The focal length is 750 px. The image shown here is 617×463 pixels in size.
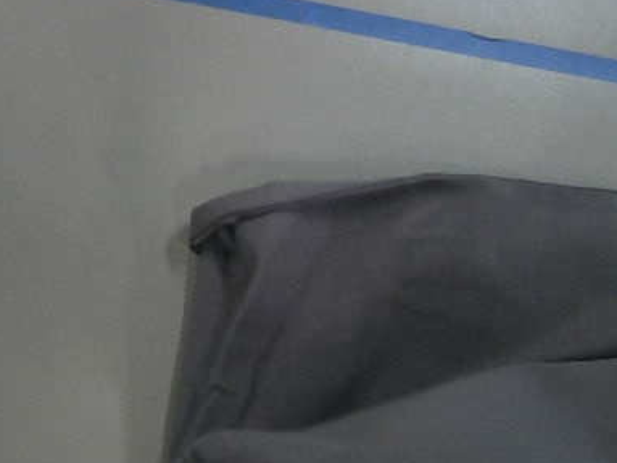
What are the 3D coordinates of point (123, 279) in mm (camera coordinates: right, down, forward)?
(-65, 17, 265)

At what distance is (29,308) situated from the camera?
0.847 feet

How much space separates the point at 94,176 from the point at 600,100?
0.662ft

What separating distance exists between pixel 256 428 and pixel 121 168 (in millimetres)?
103

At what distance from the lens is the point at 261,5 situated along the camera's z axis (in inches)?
11.26

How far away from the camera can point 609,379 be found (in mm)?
279

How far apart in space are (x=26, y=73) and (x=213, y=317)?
111 millimetres

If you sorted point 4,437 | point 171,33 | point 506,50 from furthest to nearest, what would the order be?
1. point 506,50
2. point 171,33
3. point 4,437

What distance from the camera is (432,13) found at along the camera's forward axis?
0.976 ft

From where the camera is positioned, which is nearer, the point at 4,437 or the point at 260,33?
the point at 4,437

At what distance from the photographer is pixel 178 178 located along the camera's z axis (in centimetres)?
27.3

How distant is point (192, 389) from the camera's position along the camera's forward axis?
0.845 ft

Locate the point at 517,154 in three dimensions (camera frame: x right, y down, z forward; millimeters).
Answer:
(83, -31, 295)

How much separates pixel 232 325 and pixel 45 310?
6.6 cm

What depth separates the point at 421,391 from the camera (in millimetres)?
272

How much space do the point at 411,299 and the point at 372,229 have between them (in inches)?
1.12

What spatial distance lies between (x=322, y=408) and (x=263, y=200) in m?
0.07

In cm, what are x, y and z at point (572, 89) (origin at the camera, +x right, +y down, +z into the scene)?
(10.7, -5.8, 30.3)

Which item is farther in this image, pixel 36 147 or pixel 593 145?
pixel 593 145

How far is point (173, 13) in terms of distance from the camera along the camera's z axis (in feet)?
0.92

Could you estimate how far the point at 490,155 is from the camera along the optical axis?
0.29 meters

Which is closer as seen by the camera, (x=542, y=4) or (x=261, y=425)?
(x=261, y=425)

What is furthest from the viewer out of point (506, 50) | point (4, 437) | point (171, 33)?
point (506, 50)
